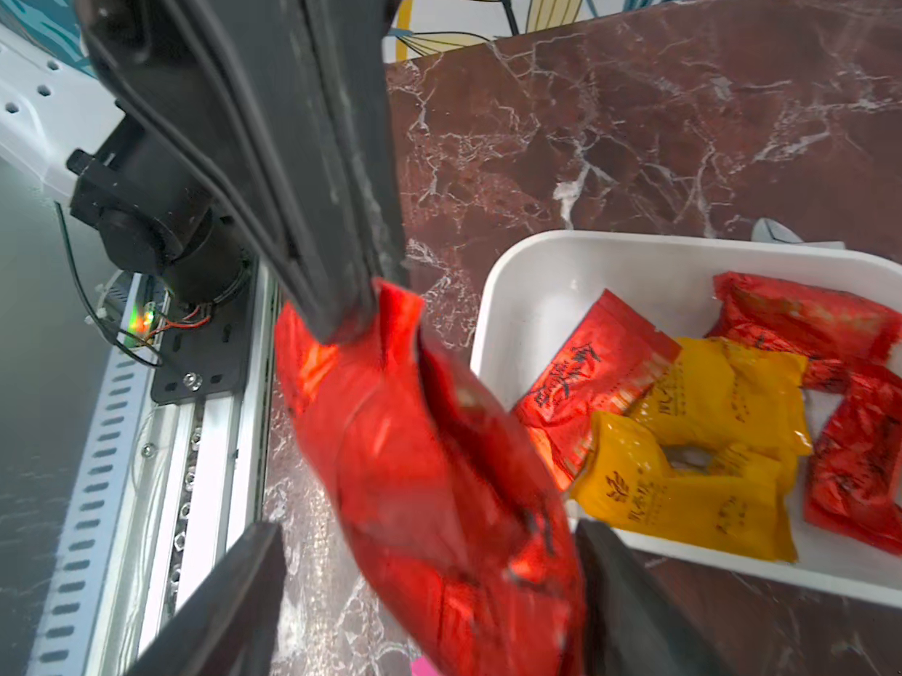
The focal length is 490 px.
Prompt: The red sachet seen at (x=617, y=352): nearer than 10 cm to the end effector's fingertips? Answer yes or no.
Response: no

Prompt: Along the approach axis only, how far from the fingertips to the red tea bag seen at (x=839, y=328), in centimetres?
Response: 16.5

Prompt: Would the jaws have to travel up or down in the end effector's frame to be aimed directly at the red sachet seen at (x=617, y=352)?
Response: down

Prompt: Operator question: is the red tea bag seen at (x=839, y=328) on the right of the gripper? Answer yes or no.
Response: yes

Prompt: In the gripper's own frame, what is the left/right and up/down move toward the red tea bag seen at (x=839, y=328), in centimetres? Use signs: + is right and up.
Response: (22.7, -6.1)

